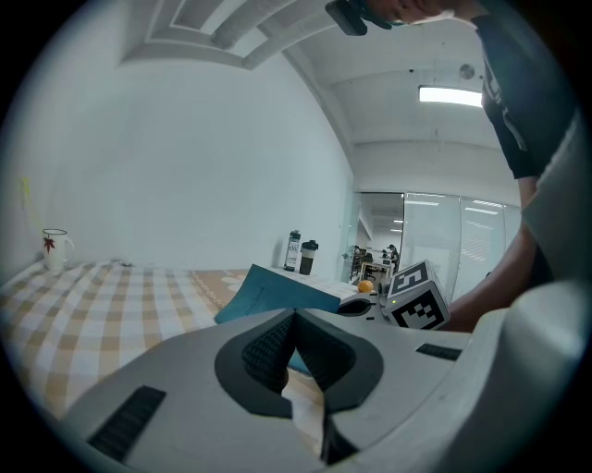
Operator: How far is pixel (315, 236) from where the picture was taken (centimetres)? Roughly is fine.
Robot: 133 cm.
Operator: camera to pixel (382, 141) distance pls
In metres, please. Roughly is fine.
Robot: 2.36 m.
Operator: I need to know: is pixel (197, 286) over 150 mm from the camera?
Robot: Yes.
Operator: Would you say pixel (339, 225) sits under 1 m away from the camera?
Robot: No.
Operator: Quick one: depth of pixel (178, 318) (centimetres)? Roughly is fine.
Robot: 20 cm.
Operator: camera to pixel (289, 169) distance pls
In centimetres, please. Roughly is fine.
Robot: 89 cm.
